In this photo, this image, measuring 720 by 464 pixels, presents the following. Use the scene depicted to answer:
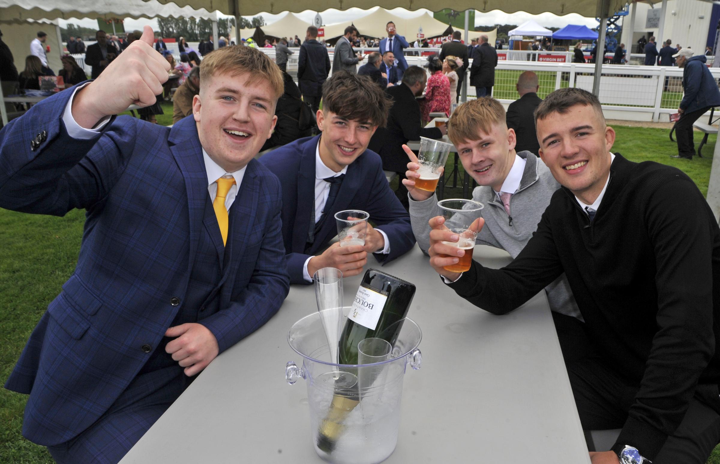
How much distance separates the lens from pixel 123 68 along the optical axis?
4.07ft

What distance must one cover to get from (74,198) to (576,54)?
20.6 metres

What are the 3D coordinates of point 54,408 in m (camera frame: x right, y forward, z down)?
(-0.94, 1.50, 0.54)

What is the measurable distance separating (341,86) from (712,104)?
885 cm

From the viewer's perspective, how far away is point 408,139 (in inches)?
238

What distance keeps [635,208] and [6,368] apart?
3.61m

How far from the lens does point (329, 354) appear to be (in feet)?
3.89

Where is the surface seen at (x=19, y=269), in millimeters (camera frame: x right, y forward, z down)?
(-3223, 4621, 355)

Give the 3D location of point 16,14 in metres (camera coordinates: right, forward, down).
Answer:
(-10.11, 14.39, -6.39)

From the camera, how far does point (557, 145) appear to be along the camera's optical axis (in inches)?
76.7

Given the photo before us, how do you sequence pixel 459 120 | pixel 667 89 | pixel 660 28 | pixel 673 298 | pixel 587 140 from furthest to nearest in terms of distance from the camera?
pixel 660 28 > pixel 667 89 > pixel 459 120 > pixel 587 140 > pixel 673 298

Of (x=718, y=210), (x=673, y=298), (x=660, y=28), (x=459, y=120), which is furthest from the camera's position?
(x=660, y=28)

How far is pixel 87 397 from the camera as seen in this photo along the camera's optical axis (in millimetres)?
1528

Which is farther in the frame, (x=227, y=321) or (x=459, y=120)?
(x=459, y=120)

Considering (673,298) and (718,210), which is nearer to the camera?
(673,298)

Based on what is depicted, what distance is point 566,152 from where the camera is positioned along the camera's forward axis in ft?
6.24

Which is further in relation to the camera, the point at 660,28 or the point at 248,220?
the point at 660,28

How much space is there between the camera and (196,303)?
5.58 ft

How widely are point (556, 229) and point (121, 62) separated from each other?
1.60 m

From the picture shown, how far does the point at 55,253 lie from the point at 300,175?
379cm

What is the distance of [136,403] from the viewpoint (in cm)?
161

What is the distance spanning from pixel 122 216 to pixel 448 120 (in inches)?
67.5

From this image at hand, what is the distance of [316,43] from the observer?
11062 millimetres
